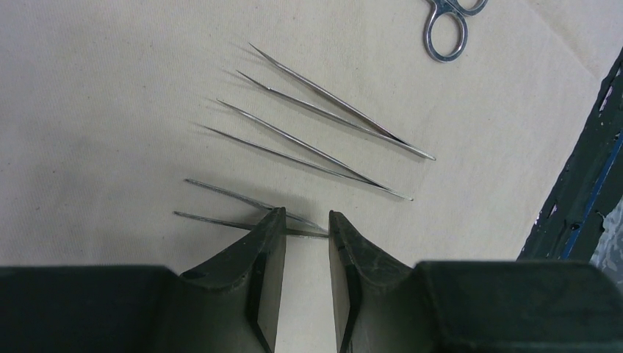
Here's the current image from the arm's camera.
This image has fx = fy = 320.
> How far laterally do the gripper fingers have to travel to be aligned with the long thin tweezers at (x=317, y=88)?
right 0.5 cm
> Tell me the distance from the viewpoint to the long thin tweezers at (x=317, y=88).
A) 28.9 cm B) 57.6 cm C) 14.5 cm D) 115.0 cm
C)
